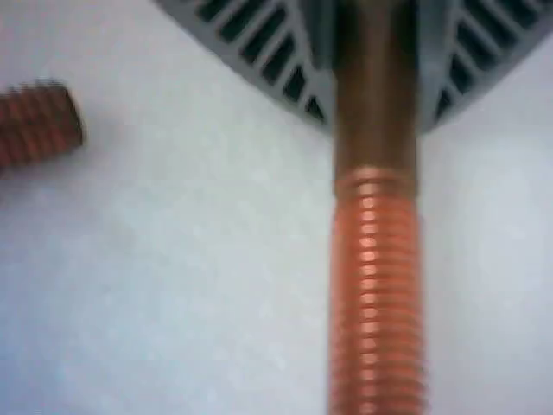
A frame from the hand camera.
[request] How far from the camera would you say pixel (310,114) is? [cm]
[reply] 9.3 cm
